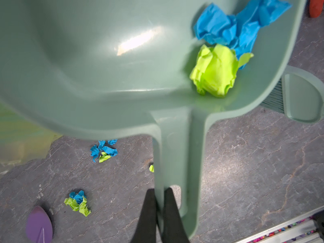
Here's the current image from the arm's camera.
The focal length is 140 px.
**Question:** What's the camera depth reading for the surface at (229, 174)? Give it in centimeters. Roughly is fine.
**Answer:** About 34 centimeters

**Question:** Using depth, how far is the surface at (94, 171) from the surface at (41, 228)? Give it in centimeters. Roughly is fine.
**Answer:** About 19 centimeters

**Question:** What is the depth value of the surface at (94, 171)? Give it in centimeters. Roughly is fine.
**Answer:** About 34 centimeters

